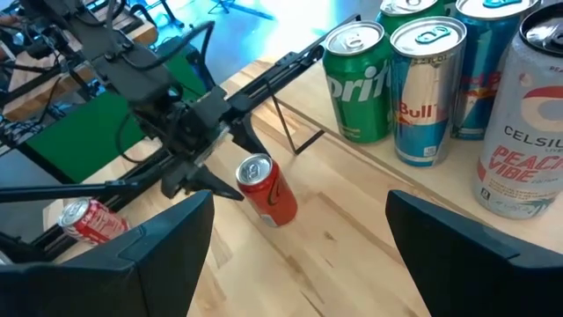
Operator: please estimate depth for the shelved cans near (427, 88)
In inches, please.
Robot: 8.7 inches.
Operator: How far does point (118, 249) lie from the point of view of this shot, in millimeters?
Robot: 63 millimeters.
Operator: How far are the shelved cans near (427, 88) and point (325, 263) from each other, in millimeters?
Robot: 283 millimeters.
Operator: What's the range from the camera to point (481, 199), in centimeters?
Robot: 24.5 centimeters.
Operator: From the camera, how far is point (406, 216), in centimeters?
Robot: 9.3 centimeters.
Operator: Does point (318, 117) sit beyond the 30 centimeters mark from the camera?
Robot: Yes.
